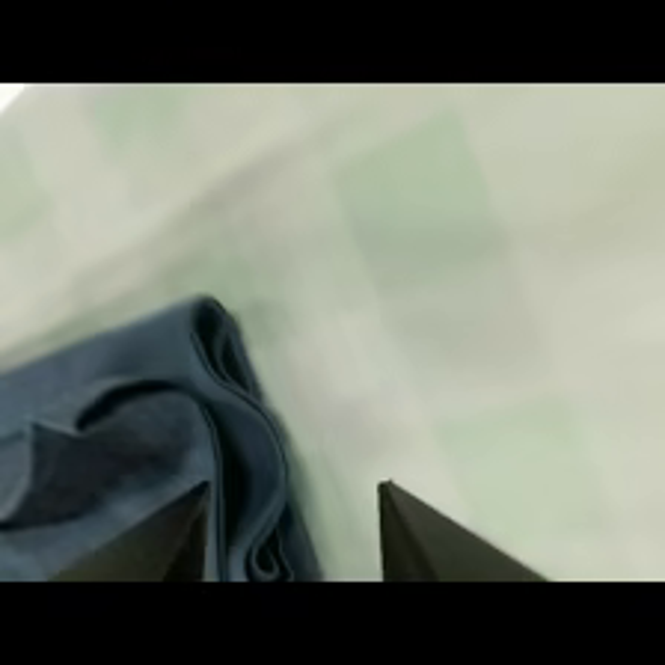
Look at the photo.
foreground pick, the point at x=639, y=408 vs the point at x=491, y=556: point at x=491, y=556
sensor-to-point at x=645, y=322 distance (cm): 16.6
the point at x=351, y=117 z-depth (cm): 19.2
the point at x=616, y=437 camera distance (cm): 18.0
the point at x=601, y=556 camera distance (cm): 19.2
